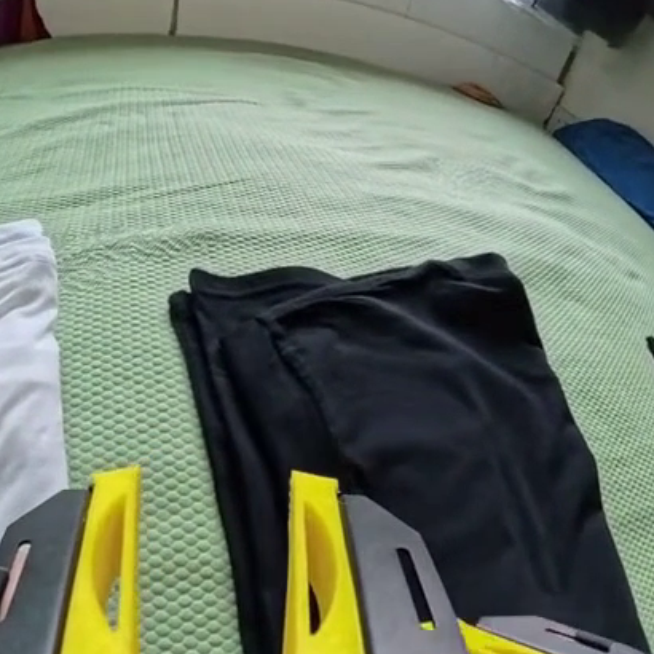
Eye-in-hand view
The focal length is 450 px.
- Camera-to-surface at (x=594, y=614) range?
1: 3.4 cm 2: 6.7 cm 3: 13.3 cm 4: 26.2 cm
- 4
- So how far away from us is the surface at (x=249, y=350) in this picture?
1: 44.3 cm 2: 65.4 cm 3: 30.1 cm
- 3
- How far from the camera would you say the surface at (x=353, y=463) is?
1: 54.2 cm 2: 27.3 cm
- 2
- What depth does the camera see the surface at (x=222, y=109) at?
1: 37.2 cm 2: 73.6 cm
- 2
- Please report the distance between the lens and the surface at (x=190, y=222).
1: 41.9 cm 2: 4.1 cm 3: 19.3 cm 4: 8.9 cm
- 1
